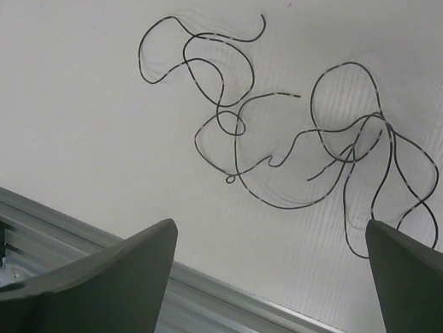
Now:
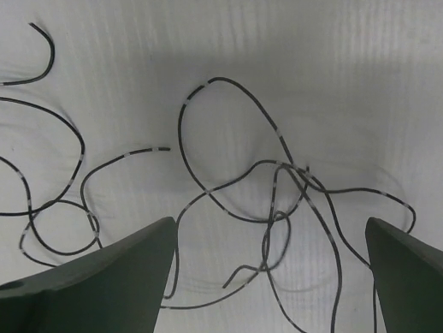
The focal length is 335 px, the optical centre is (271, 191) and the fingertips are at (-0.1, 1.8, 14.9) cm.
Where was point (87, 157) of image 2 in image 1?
[252, 90]
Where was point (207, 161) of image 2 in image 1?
[323, 111]
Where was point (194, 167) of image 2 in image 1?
[314, 112]
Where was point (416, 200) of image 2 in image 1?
[441, 171]
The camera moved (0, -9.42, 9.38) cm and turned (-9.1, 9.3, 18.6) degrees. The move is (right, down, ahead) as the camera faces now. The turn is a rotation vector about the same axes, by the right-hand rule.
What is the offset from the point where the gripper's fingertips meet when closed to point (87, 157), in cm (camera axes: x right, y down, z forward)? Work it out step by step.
Same point in image 1: (252, 90)
Lens distortion: small
Corrected for the turn = (252, 90) rotated by (9.1, -9.3, -18.6) degrees = (151, 47)
Disparity in y = 47 - 157 = -110 px
Pixels from centre = 47 - 191 = -144 px
Depth = (focal length × move down - pixels from centre × move ahead) / disparity = (335 × (-9.42) - (-144) × 9.38) / (-110) = (-3155.7 - (-1350.72)) / (-110) = -1804.98 / (-110) = 16.4 cm
Right of the camera = (x - centre x) × depth / focal length = (87 - 271) × 16.4 / 335 = -9.0 cm
Down from the camera = (y - centre y) × depth / focal length = (157 - 191) × 16.4 / 335 = -1.7 cm
Offset = (right, down, depth) - fingertips = (-9.0, -1.7, 16.4) - (-0.1, 1.8, 14.9) = (-8.9, -3.5, 1.5) cm
Between the fingers? no
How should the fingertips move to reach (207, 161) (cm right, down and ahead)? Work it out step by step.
Same point in image 1: (323, 111)
Lens distortion: small
Corrected for the turn = (323, 111) rotated by (9.1, -9.3, -18.6) degrees = (232, 49)
Disparity in y = 49 - 161 = -112 px
Pixels from centre = 49 - 191 = -142 px
Depth = (focal length × move down - pixels from centre × move ahead) / disparity = (335 × (-9.42) - (-142) × 9.38) / (-112) = (-3155.7 - (-1331.96)) / (-112) = -1823.74 / (-112) = 16.3 cm
Right of the camera = (x - centre x) × depth / focal length = (207 - 271) × 16.3 / 335 = -3.1 cm
Down from the camera = (y - centre y) × depth / focal length = (161 - 191) × 16.3 / 335 = -1.5 cm
Offset = (right, down, depth) - fingertips = (-3.1, -1.5, 16.3) - (-0.1, 1.8, 14.9) = (-3.0, -3.3, 1.4) cm
Between the fingers? no
